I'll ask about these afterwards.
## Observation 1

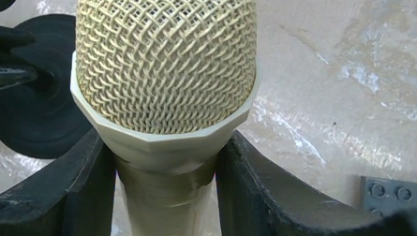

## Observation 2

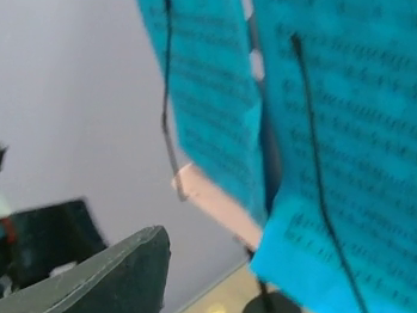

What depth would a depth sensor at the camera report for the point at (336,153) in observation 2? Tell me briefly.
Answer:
Its depth is about 31.0 centimetres.
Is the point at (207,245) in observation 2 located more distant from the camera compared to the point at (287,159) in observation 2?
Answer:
Yes.
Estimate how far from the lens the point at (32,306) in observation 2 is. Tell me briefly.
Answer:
The point at (32,306) in observation 2 sits about 9.1 centimetres away.
